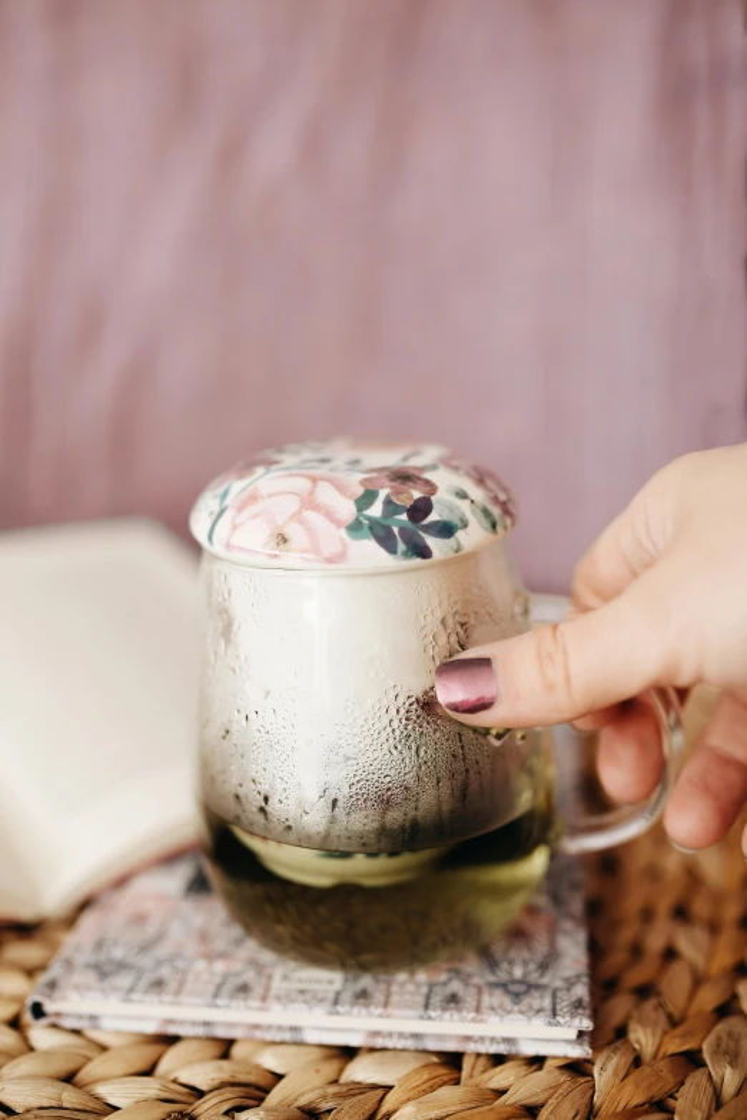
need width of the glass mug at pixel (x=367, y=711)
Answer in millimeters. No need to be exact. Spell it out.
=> one hundred thirty-two millimetres
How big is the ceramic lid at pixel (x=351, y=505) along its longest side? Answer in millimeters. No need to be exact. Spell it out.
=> seventy-eight millimetres
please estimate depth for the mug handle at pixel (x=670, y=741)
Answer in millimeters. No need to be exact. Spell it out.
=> four hundred five millimetres
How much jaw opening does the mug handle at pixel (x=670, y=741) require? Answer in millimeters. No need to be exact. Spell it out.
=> thirty-nine millimetres
